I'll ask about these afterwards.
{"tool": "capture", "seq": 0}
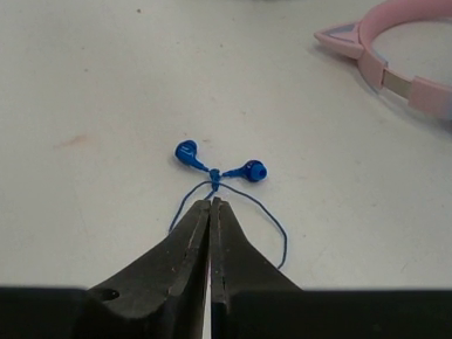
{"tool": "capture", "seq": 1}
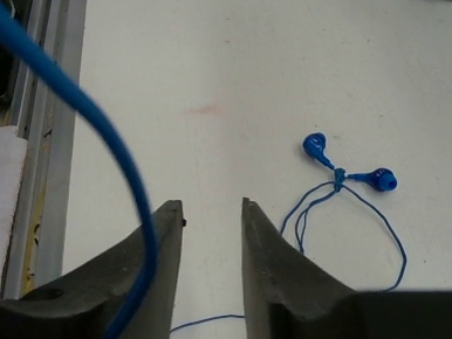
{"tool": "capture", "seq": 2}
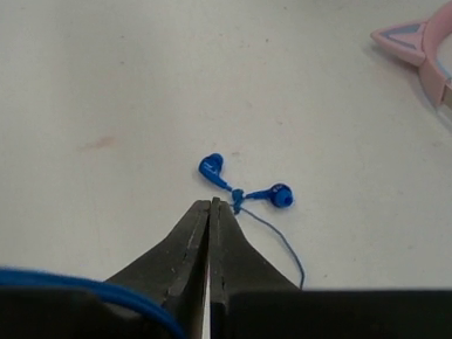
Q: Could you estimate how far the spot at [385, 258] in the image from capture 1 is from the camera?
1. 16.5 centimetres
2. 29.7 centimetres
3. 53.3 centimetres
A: 2.
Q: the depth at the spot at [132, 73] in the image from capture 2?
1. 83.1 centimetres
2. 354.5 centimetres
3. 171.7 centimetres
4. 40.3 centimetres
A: 4.
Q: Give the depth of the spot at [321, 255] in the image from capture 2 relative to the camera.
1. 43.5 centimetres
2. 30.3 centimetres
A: 2.
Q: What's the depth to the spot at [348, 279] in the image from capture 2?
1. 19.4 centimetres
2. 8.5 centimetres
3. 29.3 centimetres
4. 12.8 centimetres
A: 3.
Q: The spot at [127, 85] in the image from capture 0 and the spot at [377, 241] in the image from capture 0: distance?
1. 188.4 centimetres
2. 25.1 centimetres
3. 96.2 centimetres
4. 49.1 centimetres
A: 2.
